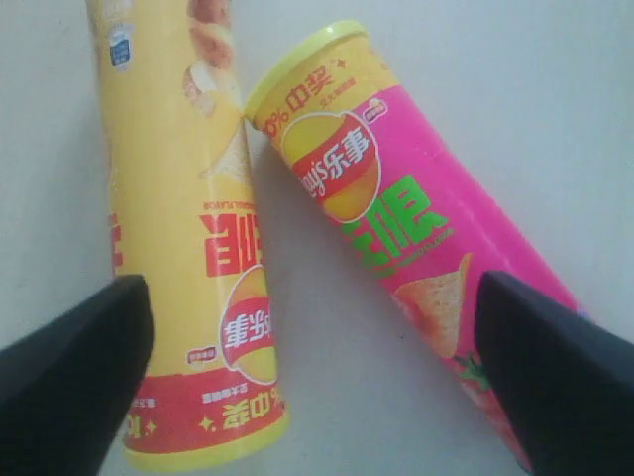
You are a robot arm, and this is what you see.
### I want to know how far the spot at pixel (21, 294) is from the camera. Answer in centimeters.
24.7cm

### Can you measure the spot at pixel (227, 121) to the spot at pixel (264, 332) in centimeters?
8.4cm

### Could you estimate how far the spot at pixel (47, 414) is from the camera in centimeters?
7.6cm

### How far does the camera sit from the spot at pixel (56, 99) in centimeters?
26.1cm

